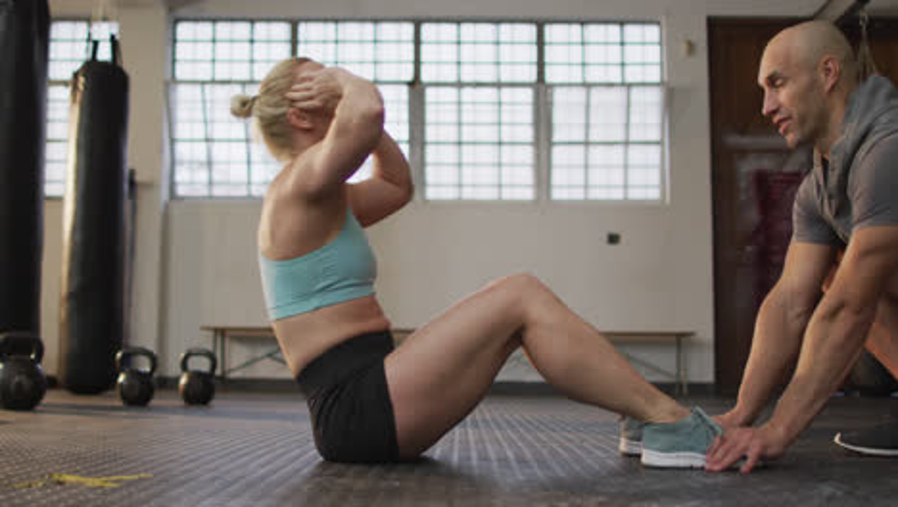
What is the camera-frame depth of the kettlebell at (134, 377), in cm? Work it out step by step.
Opposite edges: (136, 346), (136, 406)
Actual size parallel to the image plane ≈ 32.3 cm
Apparent size = 406 - 346 = 60 px
Focal length ≈ 820 px
Depth = focal length * actual size / apparent size = 820 * 32.3 / 60 = 441.4 cm
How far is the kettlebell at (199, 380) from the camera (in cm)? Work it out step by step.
Opposite edges: (199, 347), (195, 405)
Actual size parallel to the image plane ≈ 33.0 cm
Apparent size = sqrt((199 - 195)^2 + (405 - 347)^2) = 58 px
Depth = focal length * actual size / apparent size = 820 * 33.0 / 58 = 466.6 cm
